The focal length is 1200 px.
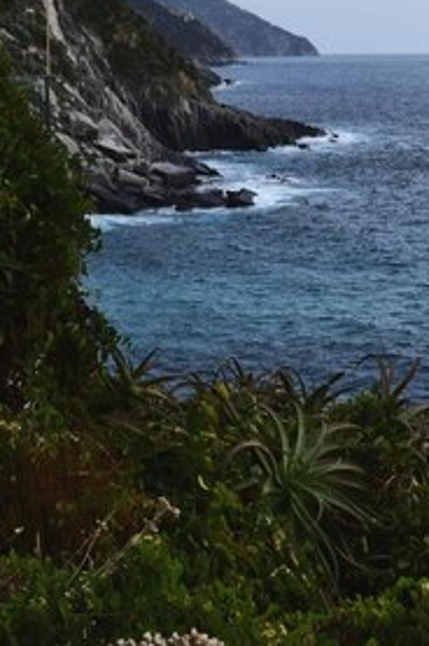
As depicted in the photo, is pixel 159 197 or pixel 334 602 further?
pixel 159 197

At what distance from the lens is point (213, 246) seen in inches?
1605

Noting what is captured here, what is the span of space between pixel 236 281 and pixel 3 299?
1102 inches

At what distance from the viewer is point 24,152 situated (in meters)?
7.84

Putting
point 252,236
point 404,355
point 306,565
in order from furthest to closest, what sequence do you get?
point 252,236, point 404,355, point 306,565

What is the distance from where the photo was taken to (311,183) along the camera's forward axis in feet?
190

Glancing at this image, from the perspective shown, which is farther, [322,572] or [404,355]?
[404,355]

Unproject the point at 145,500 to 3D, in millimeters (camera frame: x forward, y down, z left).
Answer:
(6177, 886, 342)

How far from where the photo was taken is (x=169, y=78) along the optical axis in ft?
221

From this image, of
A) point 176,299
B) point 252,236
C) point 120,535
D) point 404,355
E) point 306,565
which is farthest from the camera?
point 252,236

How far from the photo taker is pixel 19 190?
25.5 feet

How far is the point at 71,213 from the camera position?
25.8 feet

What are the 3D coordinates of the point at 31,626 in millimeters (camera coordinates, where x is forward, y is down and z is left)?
(4488, 1087, 656)

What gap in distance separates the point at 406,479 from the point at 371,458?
0.36m

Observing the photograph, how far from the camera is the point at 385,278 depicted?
37.3m

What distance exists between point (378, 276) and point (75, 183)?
30.1 metres

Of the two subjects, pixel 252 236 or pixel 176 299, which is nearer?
pixel 176 299

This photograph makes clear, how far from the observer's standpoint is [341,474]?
8289mm

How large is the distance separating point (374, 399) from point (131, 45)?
59484mm

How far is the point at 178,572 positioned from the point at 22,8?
163 feet

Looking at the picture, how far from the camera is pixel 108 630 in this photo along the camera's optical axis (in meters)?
4.62

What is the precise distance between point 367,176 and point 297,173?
3.63 m

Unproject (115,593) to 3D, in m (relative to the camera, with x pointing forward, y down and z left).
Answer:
(4.73, 1.03, 0.38)
